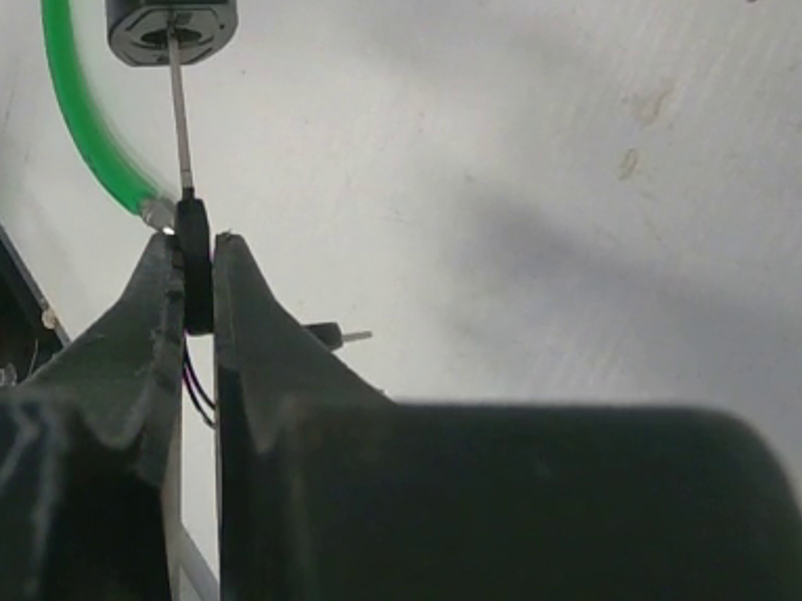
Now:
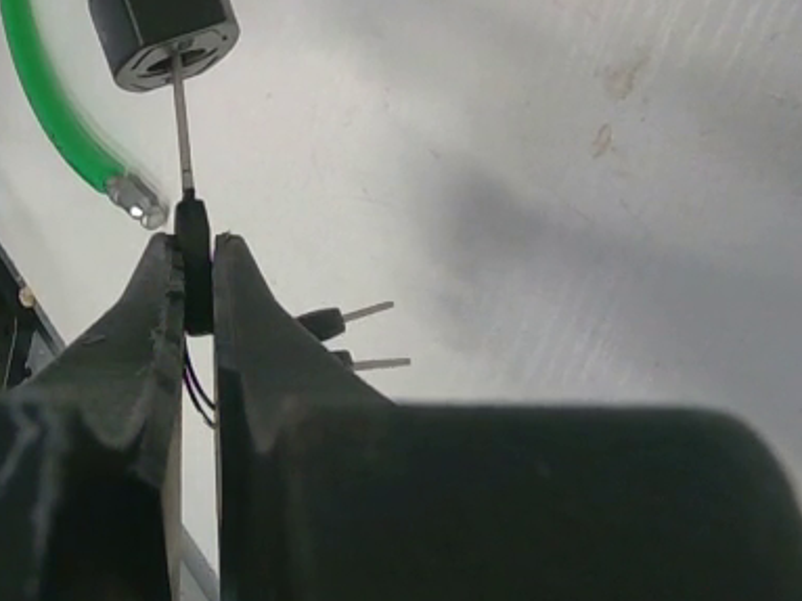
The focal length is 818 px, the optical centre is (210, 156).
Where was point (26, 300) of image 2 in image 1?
[48, 322]
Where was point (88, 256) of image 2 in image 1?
[114, 278]
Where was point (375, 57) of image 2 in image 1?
[411, 86]
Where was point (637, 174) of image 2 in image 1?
[661, 196]
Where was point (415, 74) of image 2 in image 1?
[449, 102]
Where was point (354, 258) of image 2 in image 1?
[382, 278]
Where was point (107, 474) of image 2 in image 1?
on the gripper
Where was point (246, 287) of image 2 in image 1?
on the gripper
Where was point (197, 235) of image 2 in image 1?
on the gripper
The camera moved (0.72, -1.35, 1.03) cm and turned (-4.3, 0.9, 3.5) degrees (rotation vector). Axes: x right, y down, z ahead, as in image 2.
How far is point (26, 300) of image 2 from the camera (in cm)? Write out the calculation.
In image 1: (48, 322)
Lens distortion: small
With the camera's turn undone = (48, 322) rotated by (4.3, -0.9, -3.5) degrees = (45, 269)
Parallax in y = 269 - 300 = -31 px
Pixels from centre = 269 - 156 = 113 px
Depth = (focal length × move down - pixels from centre × move ahead) / parallax = (818 × (-1.35) - 113 × 1.03) / (-31) = (-1104.3 - 116.39) / (-31) = -1220.69 / (-31) = 39.4 cm
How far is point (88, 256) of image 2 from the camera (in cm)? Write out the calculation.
In image 1: (114, 278)
Lens distortion: small
With the camera's turn undone = (114, 278) rotated by (4.3, -0.9, -3.5) degrees = (108, 222)
Parallax in y = 222 - 256 = -34 px
Pixels from centre = 222 - 156 = 66 px
Depth = (focal length × move down - pixels from centre × move ahead) / parallax = (818 × (-1.35) - 66 × 1.03) / (-34) = (-1104.3 - 67.98) / (-34) = -1172.28 / (-34) = 34.5 cm
